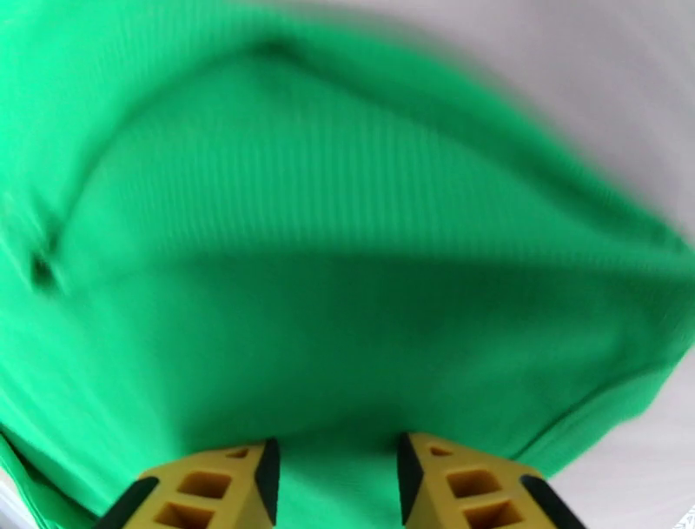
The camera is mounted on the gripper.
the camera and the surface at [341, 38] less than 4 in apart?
yes
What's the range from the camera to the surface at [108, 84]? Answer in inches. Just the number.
2.4
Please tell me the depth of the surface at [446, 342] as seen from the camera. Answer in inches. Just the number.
3.2
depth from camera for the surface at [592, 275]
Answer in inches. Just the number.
3.0
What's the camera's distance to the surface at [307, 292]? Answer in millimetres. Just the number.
77
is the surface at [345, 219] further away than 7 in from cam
no
